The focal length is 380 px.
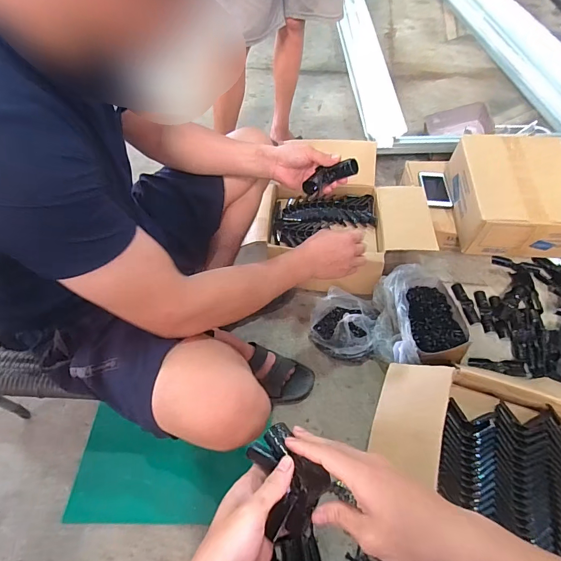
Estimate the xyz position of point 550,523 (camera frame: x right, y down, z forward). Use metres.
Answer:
(0.444, 0.399, 0.621)

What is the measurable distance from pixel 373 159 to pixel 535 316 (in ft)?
2.000

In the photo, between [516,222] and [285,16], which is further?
[285,16]

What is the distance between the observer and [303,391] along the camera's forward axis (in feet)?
2.822

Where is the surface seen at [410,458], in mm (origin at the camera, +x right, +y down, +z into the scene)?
(224, 309, 654)

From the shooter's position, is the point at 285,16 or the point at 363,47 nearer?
the point at 285,16

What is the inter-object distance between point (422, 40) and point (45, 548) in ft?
8.425

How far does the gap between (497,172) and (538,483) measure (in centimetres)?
72.1

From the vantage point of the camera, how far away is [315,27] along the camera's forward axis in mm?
2212

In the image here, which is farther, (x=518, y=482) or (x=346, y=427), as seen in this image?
(x=346, y=427)

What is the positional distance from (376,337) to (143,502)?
0.609 metres

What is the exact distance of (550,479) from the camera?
66.2 centimetres

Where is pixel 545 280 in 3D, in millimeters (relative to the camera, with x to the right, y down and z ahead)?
(728, -1, 1035)

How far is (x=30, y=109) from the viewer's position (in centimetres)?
37.6

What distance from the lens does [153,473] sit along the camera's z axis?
2.574 feet

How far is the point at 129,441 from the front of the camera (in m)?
0.820

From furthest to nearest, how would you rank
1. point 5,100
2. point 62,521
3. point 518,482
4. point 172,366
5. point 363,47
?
point 363,47
point 62,521
point 518,482
point 172,366
point 5,100

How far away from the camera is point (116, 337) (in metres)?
0.558

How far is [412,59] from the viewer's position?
6.312 feet

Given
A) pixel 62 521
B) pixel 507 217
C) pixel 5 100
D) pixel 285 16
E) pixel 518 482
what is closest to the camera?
pixel 5 100

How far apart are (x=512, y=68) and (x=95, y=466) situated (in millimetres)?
2301

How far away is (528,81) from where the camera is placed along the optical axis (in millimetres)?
1695

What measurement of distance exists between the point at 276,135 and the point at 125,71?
927 mm
